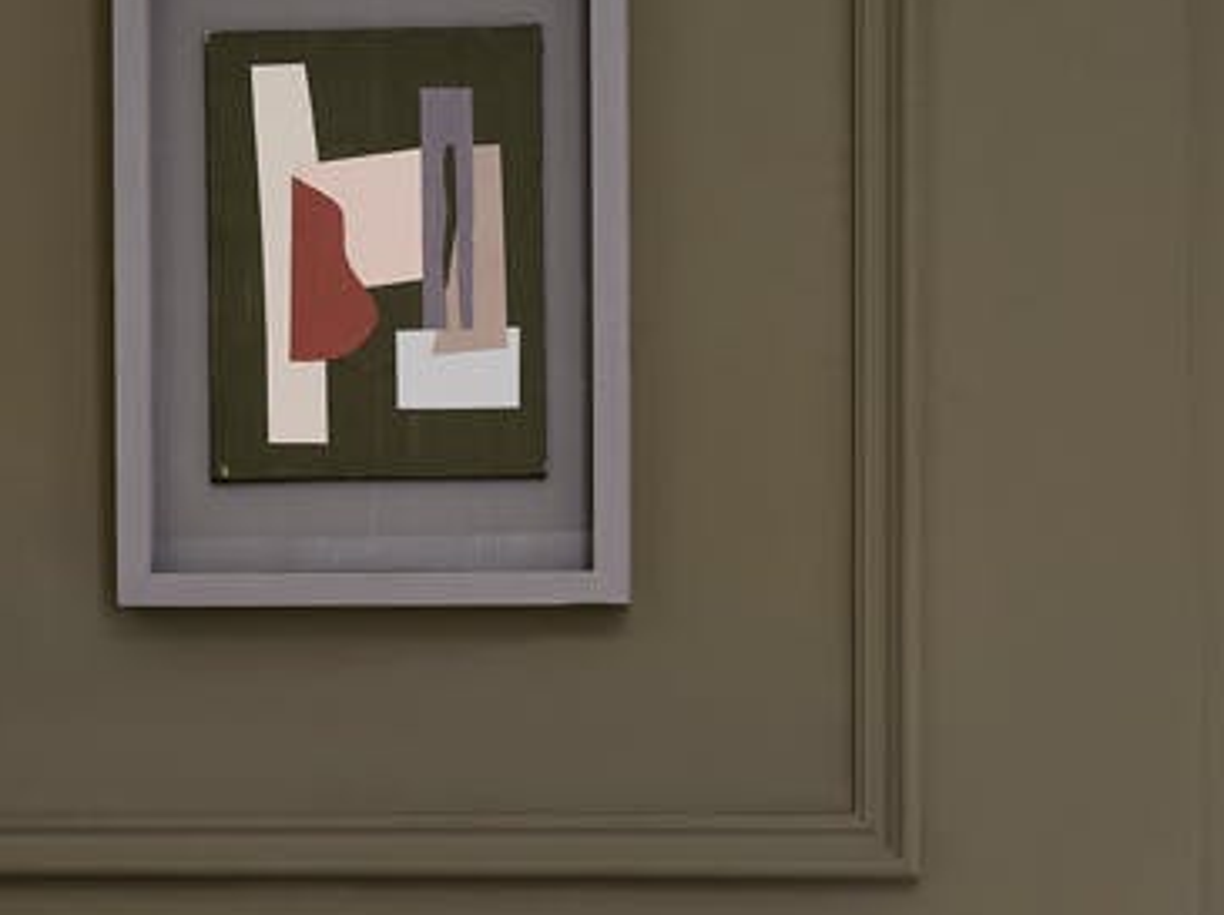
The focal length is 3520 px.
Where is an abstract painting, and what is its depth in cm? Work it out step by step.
Position in the image: (377, 253)
Edges: (373, 31), (377, 477)
Size in the image = sqrt((377 - 373)**2 + (477 - 31)**2) = 446 px
Actual size ~ 25.2 cm
Distance from the camera = focal length * actual size / size in the image = 3520 * 25.2 / 446 = 198.9 cm
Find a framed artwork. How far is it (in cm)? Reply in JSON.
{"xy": [370, 249], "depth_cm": 199.0}
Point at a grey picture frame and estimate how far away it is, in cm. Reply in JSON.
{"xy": [595, 239], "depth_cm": 197.4}
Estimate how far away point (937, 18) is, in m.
1.996
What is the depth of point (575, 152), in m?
1.990
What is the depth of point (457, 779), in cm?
199.9
